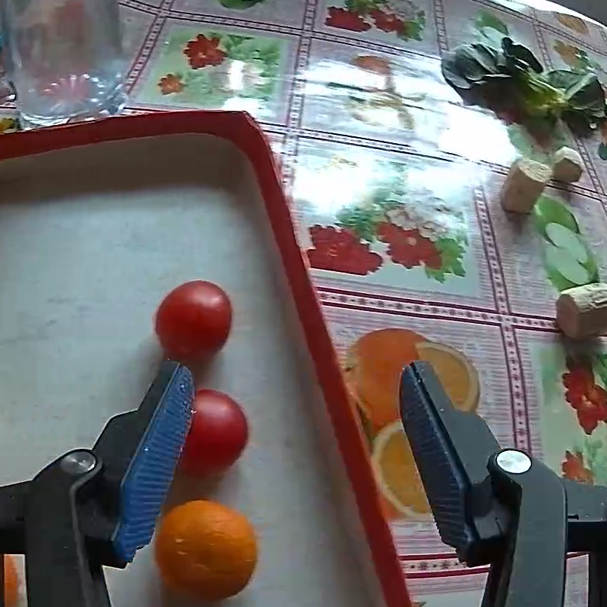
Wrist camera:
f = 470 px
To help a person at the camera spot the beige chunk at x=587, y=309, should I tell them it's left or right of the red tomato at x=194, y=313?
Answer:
right
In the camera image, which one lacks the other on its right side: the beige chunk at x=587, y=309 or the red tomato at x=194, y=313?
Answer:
the beige chunk
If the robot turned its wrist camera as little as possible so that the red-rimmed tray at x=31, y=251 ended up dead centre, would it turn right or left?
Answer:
left
